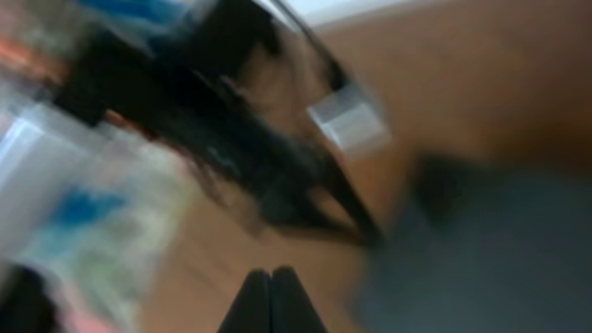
lens-to-surface at x=47, y=322 distance: 36 cm
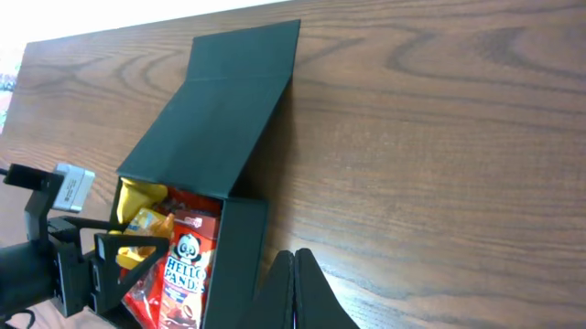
lens-to-surface at x=51, y=151 distance: 67 cm
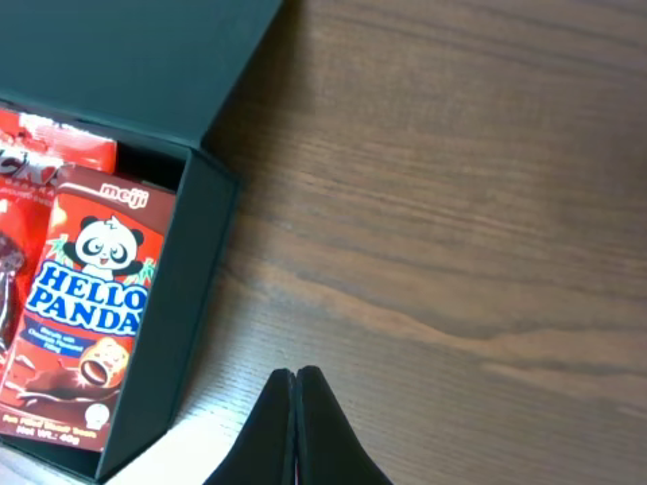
lens-to-surface at x=322, y=313 distance: 28 cm
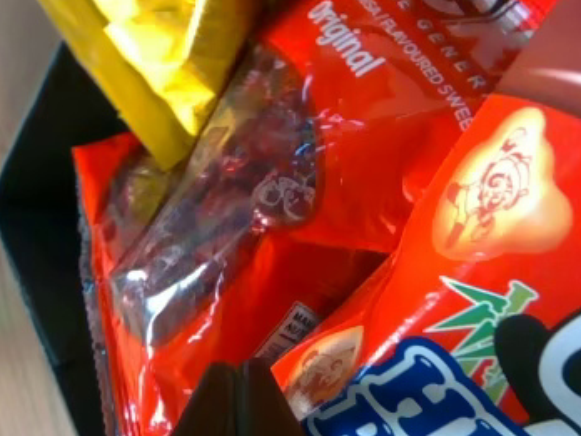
lens-to-surface at x=219, y=413 distance: 7 cm
